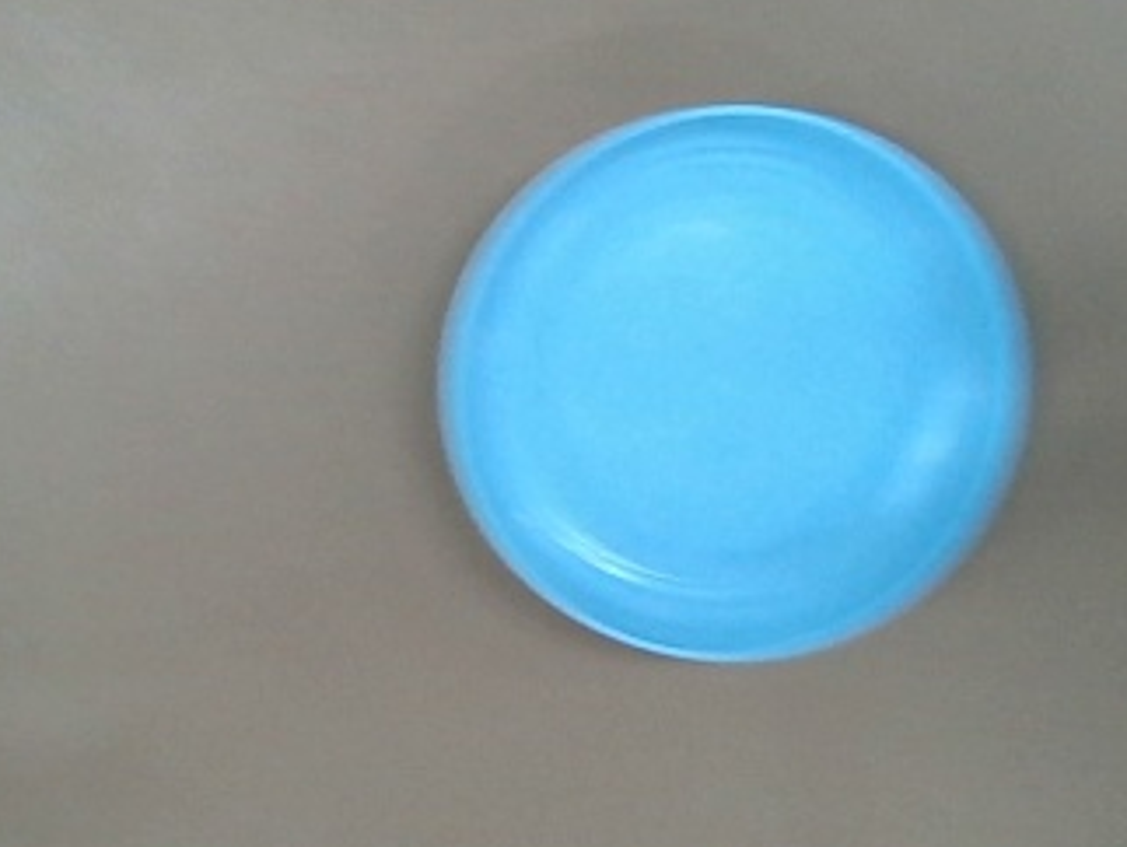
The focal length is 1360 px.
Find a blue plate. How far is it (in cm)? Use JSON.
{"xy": [736, 358], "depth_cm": 49.4}
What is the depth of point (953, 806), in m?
0.52
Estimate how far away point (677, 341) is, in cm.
49.5
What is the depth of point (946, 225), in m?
0.47
